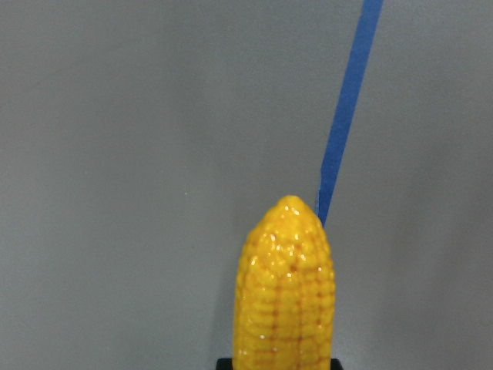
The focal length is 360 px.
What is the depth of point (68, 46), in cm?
21.5
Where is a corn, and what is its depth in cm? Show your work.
Pixel: (285, 301)
Opposite edges: (236, 281), (334, 286)
Apparent size = √((334 − 236)² + (286 − 281)²) = 98 px
Real size ≈ 4.0 cm
Depth = focal length × real size ÷ apparent size = 360 × 4.0 ÷ 98 = 14.7 cm
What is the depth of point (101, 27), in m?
0.211
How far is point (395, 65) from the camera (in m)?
0.194
